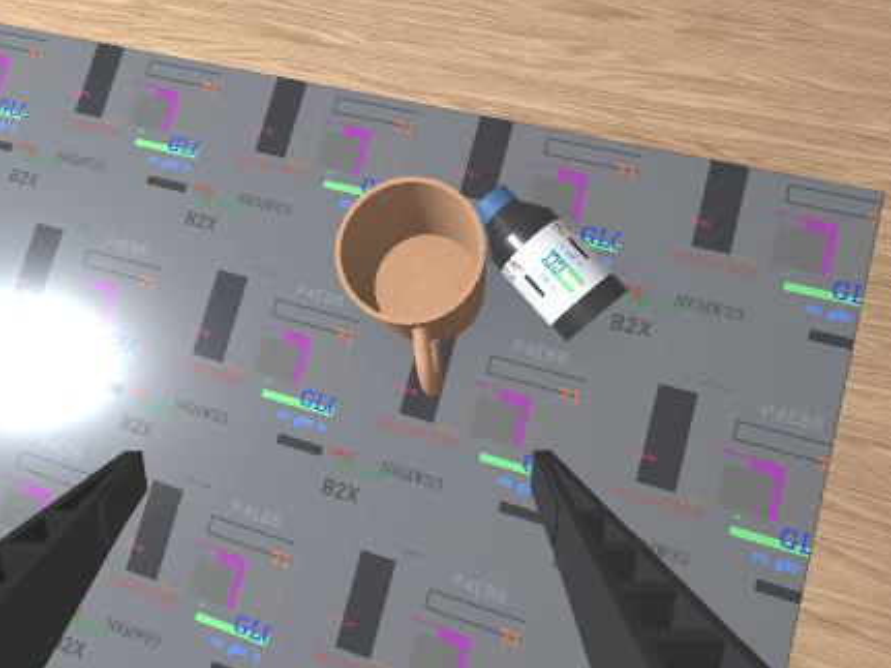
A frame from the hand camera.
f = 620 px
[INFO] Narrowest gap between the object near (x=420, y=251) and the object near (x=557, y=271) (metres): 0.006 m
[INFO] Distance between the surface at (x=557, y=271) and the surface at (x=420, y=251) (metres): 0.105 m
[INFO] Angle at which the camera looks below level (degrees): 82°
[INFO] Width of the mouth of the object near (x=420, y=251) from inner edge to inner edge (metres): 0.078 m
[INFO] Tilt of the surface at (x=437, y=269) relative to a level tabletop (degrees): 0°
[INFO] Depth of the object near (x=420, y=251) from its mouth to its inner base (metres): 0.105 m
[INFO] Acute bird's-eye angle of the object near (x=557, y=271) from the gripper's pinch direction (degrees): 50°
